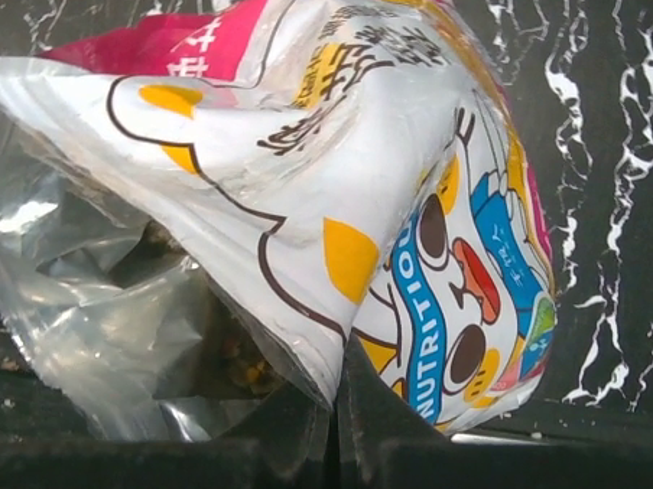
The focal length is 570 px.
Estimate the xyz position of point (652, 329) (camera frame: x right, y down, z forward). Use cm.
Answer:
(24.9, 6.5, 42.0)

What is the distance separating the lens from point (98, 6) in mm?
406

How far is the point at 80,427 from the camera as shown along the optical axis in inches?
17.59

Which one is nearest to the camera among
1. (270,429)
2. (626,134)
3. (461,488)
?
(461,488)

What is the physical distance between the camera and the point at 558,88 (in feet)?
1.318

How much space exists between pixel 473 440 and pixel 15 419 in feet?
1.205

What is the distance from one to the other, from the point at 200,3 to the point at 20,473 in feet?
1.374

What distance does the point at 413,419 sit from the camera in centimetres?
8.8

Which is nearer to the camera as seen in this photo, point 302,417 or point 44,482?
point 44,482

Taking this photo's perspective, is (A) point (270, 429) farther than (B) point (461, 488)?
Yes

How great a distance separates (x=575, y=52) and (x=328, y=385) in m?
0.379

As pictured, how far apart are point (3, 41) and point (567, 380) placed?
1.586 feet

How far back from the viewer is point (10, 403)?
0.447m

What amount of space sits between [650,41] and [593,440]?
0.992 feet

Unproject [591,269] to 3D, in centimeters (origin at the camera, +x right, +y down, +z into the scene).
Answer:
(19.8, 1.8, 41.6)

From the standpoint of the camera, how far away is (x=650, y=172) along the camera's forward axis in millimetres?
406

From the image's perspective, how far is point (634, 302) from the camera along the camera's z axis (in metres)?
0.418

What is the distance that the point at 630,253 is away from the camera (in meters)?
0.414

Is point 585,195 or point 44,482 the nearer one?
point 44,482

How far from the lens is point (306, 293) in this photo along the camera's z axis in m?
0.109

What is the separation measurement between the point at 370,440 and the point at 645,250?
407 mm

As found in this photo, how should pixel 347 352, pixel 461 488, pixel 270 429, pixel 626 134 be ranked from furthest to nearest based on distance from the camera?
pixel 626 134 → pixel 347 352 → pixel 270 429 → pixel 461 488

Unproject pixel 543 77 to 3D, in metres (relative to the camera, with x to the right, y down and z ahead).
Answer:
(0.154, -0.118, 0.401)
